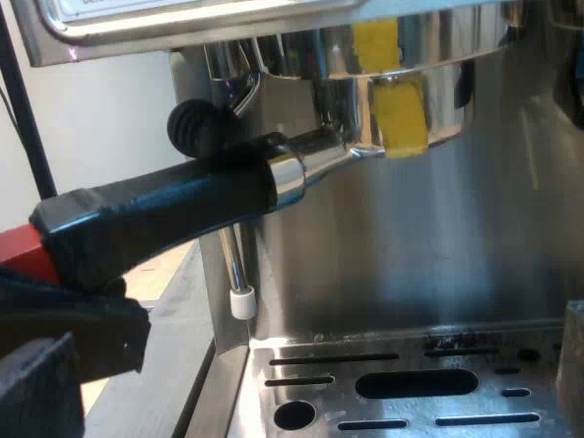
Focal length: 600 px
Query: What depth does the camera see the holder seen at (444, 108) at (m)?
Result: 0.215 m
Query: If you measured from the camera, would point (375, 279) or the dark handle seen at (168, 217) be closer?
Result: the dark handle seen at (168, 217)
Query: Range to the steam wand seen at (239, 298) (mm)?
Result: 310 mm
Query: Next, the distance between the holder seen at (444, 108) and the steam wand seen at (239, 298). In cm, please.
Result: 14.9 cm
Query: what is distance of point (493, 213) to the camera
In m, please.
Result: 0.293 m
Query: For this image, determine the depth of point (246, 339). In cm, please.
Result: 33.4 cm
